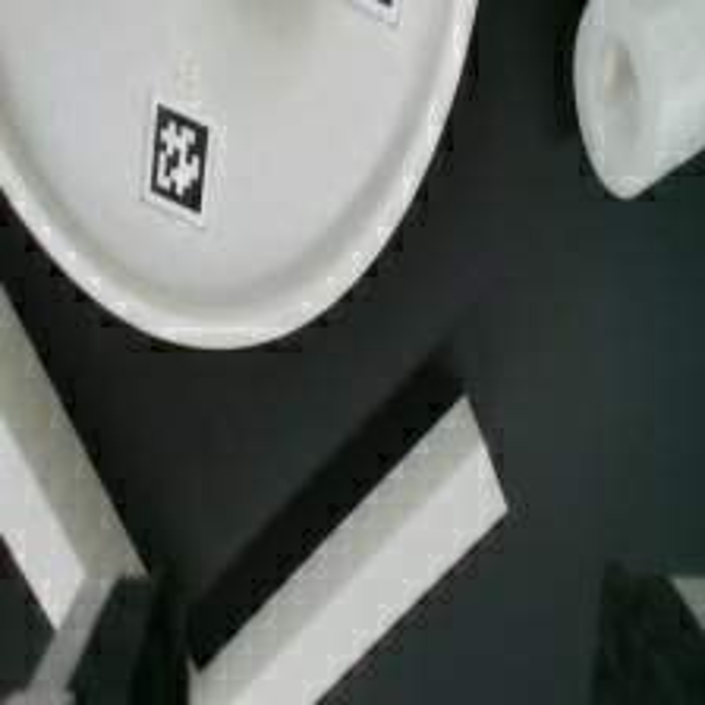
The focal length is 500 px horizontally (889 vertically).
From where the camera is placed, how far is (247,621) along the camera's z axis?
9.38 inches

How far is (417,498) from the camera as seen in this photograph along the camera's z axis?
0.676ft

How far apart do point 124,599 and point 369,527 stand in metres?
0.145

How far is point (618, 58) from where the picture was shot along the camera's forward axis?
18.2cm

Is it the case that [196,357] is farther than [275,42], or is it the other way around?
[196,357]

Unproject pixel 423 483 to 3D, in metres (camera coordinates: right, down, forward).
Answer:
(0.027, 0.032, 0.207)

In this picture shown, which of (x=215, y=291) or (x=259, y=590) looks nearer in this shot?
(x=215, y=291)

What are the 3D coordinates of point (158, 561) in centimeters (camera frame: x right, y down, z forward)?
(-9.2, 5.6, 23.0)

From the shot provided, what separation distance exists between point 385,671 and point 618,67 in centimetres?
18.1

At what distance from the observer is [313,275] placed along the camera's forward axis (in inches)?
8.09

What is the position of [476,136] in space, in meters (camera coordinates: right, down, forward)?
(0.049, -0.048, 0.204)

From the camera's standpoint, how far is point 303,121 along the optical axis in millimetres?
196

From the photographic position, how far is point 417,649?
246 millimetres

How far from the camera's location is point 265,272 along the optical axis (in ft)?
0.676

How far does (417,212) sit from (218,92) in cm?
8.3

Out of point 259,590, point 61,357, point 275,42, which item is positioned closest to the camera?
point 275,42

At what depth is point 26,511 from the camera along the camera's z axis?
0.639ft

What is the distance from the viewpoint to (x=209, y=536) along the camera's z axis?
229 millimetres

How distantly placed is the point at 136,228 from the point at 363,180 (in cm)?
9.2

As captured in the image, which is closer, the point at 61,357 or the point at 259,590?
the point at 61,357

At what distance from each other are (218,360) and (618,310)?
17.5cm

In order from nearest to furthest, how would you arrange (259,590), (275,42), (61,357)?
(275,42) < (61,357) < (259,590)

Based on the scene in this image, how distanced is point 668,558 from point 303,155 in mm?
206
